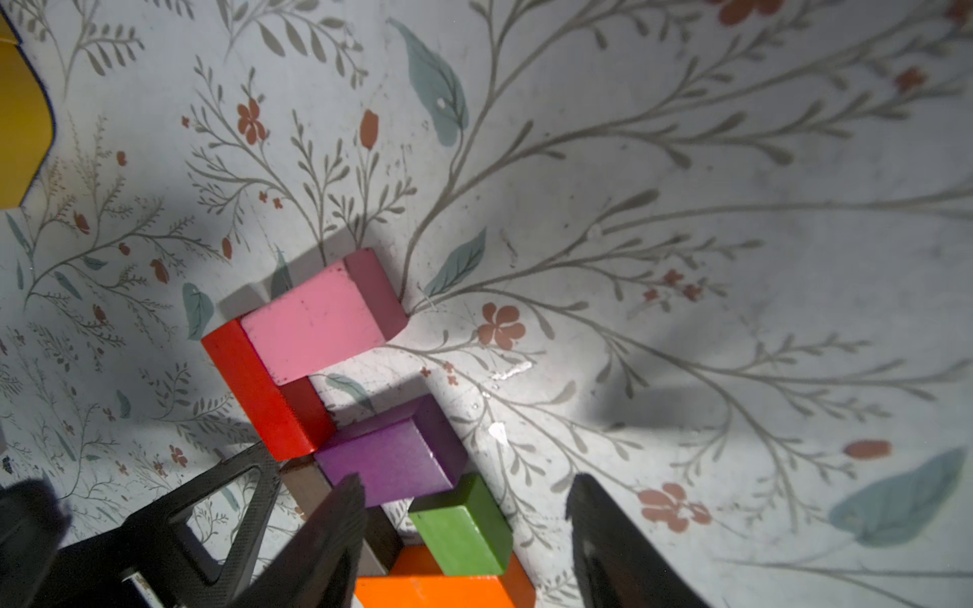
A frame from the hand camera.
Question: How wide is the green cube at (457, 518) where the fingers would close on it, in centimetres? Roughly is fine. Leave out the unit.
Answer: 3

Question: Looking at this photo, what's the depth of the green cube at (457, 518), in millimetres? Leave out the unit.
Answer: 125

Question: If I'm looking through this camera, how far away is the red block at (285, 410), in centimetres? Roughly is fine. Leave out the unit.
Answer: 14

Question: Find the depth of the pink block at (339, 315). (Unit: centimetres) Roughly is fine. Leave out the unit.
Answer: 11

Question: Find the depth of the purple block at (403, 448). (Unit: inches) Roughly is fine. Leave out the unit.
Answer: 5

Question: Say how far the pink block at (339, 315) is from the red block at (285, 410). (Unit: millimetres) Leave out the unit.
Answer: 59

